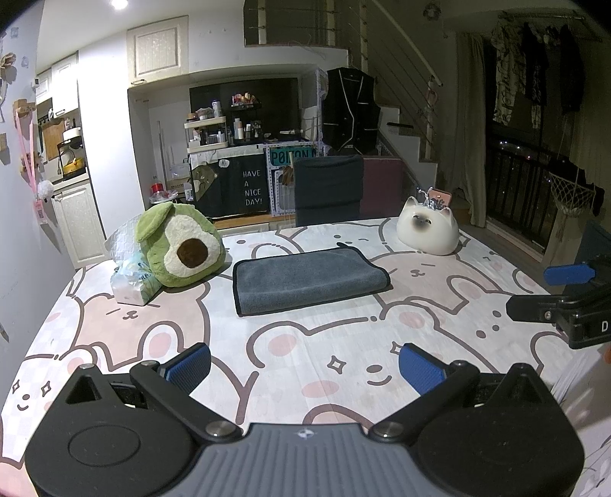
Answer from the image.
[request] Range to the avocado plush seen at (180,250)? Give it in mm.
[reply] About 555mm.
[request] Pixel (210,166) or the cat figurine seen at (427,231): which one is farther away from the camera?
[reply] It's pixel (210,166).
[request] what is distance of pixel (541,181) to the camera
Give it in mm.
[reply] It's 1912mm away.
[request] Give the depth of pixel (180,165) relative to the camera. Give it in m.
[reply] About 2.296m.
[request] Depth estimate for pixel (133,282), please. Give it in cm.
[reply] It's 50.8cm away.
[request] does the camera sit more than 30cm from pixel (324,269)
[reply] yes
